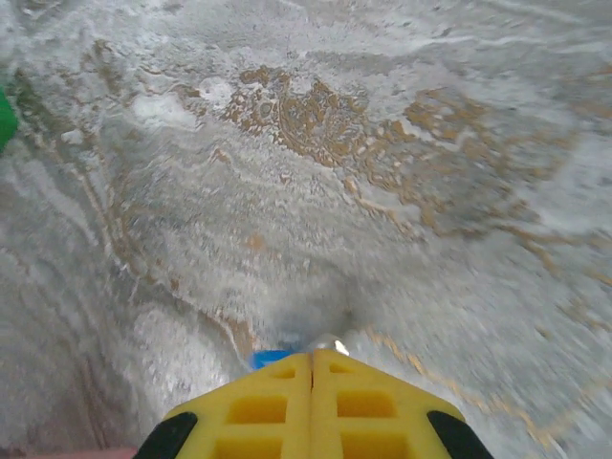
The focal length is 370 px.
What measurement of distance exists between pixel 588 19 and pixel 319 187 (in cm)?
9.3

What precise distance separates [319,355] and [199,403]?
0.100 feet

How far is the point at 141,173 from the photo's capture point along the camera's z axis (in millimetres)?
177

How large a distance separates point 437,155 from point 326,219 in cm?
4.5

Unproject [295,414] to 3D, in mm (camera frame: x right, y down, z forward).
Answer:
(-2, 32, 64)

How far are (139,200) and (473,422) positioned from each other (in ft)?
0.546

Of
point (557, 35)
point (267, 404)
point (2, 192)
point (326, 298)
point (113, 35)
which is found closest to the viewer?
point (267, 404)

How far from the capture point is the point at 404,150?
12.7cm

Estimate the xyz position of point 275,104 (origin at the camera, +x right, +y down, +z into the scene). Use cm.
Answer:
(-1.2, -4.9, 14.6)

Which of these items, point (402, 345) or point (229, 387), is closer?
point (229, 387)

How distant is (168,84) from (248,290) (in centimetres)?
9.9

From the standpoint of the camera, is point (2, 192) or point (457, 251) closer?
point (457, 251)

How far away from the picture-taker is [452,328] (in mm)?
124

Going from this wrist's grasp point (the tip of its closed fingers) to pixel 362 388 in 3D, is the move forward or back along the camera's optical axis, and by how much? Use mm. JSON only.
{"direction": "back", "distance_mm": 21}

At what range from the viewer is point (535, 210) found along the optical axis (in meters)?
0.112

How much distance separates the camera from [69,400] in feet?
0.688

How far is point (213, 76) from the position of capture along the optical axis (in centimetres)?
15.7

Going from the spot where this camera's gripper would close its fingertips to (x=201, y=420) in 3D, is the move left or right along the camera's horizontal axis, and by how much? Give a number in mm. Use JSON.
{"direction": "left", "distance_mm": 19}

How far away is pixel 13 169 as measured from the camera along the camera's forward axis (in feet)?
0.715

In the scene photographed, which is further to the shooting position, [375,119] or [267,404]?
[375,119]

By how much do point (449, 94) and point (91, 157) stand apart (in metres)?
0.172

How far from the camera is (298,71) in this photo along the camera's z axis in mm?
141

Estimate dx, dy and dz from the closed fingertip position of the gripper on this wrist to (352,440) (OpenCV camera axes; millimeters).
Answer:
(6, -2, -35)

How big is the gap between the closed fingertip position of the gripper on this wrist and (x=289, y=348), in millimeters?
58

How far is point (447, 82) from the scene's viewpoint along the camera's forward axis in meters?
0.120

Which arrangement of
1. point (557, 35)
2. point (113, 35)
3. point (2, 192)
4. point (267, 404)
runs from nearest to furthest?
point (267, 404) < point (557, 35) < point (113, 35) < point (2, 192)

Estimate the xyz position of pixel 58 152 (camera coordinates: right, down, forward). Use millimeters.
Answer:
(-135, -42, 201)
